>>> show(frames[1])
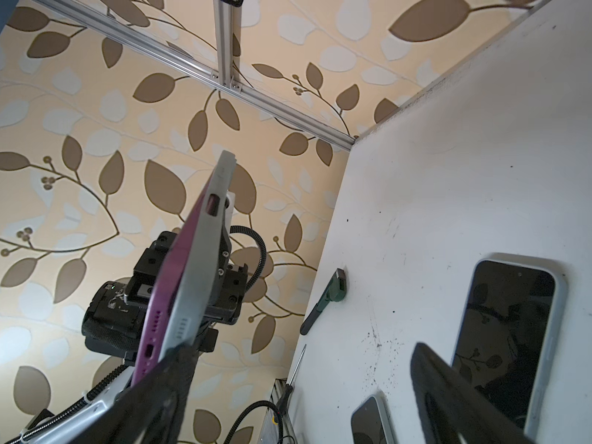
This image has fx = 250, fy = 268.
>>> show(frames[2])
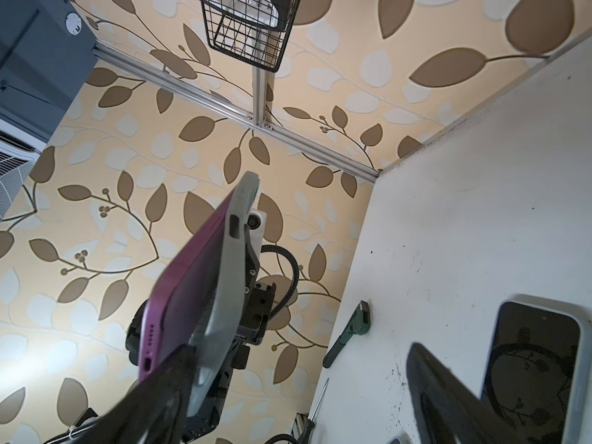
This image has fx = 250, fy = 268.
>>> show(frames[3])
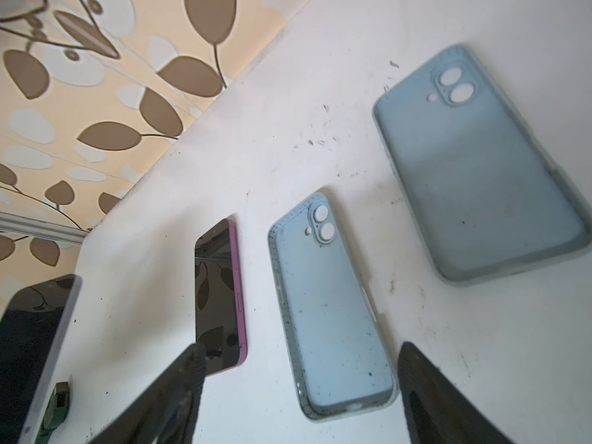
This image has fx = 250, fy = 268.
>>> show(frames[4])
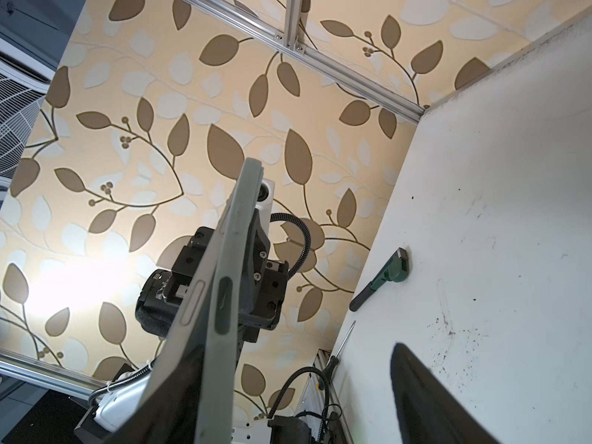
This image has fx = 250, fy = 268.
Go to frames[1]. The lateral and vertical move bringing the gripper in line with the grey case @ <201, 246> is 0.037 meters to the left and 0.034 meters up.
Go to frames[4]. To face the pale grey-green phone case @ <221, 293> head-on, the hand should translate 0.028 meters to the left and 0.021 meters up.
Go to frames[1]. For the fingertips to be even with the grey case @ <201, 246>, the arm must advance 0.020 meters.
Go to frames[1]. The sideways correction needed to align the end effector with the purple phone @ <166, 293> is 0.045 meters to the left.
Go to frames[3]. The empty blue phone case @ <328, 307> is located 0.102 meters from the end effector's fingertips.
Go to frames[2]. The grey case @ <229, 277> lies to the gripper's left.
